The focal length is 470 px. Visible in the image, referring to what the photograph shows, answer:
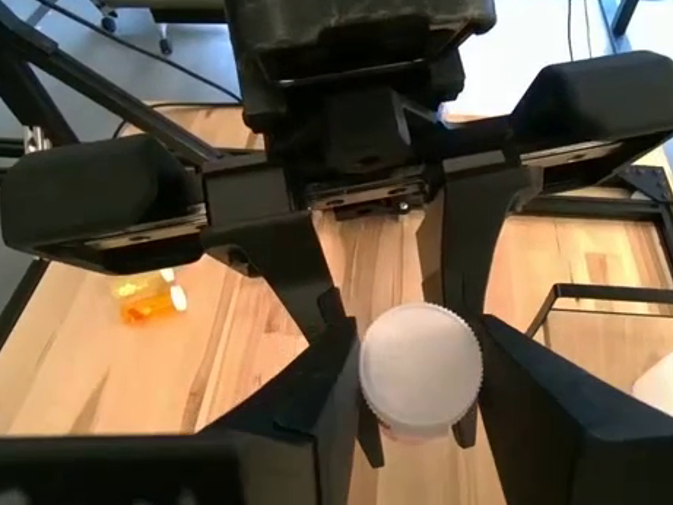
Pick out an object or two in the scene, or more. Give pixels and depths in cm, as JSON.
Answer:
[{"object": "white cap", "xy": [421, 362], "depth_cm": 9.3}]

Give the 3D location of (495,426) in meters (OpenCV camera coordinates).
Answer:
(0.030, 0.032, 0.085)

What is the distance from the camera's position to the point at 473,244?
0.129 metres

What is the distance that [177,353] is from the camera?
1.639ft

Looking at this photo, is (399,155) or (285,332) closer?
(399,155)

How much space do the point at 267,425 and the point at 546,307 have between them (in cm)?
31.3

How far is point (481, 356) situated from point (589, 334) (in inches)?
10.93

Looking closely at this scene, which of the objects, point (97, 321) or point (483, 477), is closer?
point (483, 477)

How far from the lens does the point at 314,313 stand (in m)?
0.141

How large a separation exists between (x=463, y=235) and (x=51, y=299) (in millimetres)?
549

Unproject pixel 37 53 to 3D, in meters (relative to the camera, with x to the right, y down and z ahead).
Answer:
(-0.285, -0.191, 0.474)

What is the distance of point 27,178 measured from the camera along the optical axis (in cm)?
11.5

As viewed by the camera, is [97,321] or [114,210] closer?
[114,210]

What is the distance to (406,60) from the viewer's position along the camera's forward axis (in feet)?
0.364

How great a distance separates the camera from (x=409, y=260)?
21.49 inches

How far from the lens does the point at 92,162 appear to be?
11.4 centimetres

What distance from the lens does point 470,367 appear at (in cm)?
9.2

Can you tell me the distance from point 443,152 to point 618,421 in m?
0.088
